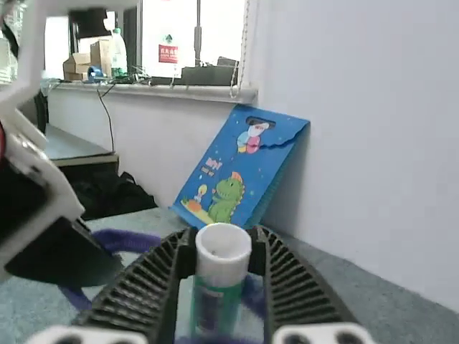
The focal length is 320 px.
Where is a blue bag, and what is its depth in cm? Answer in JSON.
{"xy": [240, 168], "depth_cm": 59.4}
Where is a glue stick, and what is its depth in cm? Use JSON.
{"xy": [221, 267], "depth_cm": 11.1}
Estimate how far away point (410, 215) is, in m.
0.447
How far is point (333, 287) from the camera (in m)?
0.454
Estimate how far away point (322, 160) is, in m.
0.541
